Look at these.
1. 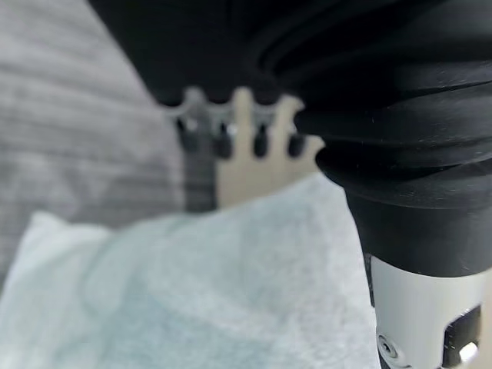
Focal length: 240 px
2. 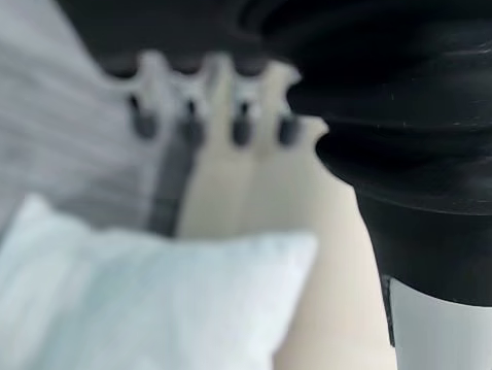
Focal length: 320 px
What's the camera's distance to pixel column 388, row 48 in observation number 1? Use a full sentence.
From the lens, pixel column 388, row 48 in observation number 1 is about 49 millimetres away.
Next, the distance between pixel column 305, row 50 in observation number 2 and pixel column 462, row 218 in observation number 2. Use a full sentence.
The distance of pixel column 305, row 50 in observation number 2 from pixel column 462, row 218 in observation number 2 is about 51 millimetres.
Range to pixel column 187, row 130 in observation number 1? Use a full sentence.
Pixel column 187, row 130 in observation number 1 sits 128 millimetres from the camera.
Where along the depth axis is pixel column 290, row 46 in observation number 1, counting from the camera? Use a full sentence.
The image puts pixel column 290, row 46 in observation number 1 at a depth of 62 millimetres.
